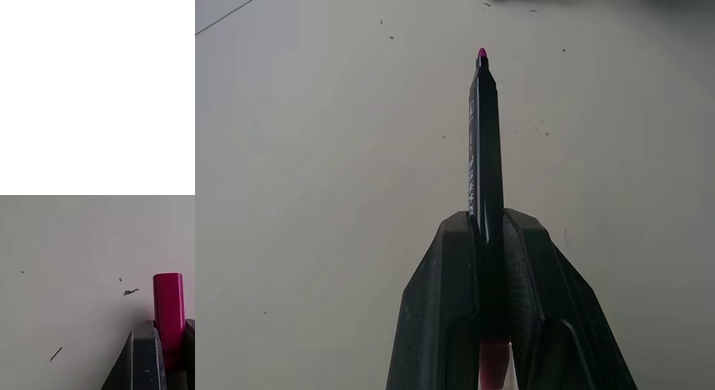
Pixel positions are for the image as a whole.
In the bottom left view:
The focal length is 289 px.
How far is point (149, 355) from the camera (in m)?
0.072
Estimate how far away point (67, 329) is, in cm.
11.0
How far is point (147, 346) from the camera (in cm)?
7.4
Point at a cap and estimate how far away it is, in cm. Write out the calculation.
Pixel: (169, 308)
Edge pixels: (166, 273), (173, 370)
Size in the image = √((173 - 166)² + (370 - 273)²) = 97 px
Actual size ≈ 3.3 cm
Distance from the camera = focal length · actual size / size in the image = 289 · 3.3 / 97 = 9.8 cm
